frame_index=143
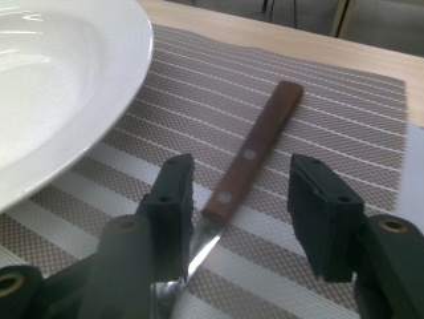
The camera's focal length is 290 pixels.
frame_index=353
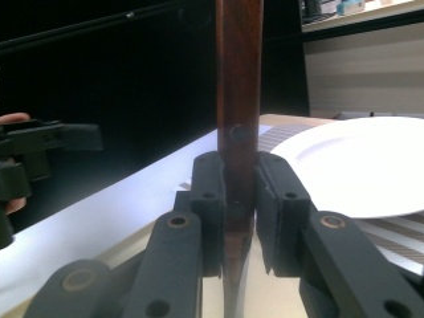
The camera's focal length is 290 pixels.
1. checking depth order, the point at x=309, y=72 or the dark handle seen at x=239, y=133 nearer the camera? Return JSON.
{"value": "dark handle seen at x=239, y=133"}
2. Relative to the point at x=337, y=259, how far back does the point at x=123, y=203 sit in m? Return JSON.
{"value_m": 0.392}
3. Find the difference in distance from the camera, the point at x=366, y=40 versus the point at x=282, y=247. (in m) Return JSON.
{"value_m": 1.240}
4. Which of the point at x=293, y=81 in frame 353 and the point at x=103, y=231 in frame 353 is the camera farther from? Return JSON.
{"value": "point at x=293, y=81 in frame 353"}
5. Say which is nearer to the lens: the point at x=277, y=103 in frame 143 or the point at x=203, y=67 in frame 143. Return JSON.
{"value": "point at x=277, y=103 in frame 143"}
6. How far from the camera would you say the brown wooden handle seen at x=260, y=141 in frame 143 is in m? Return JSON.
{"value_m": 0.145}
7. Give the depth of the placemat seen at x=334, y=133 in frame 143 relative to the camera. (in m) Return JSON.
{"value_m": 0.157}
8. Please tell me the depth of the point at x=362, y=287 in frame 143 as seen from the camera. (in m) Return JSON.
{"value_m": 0.068}
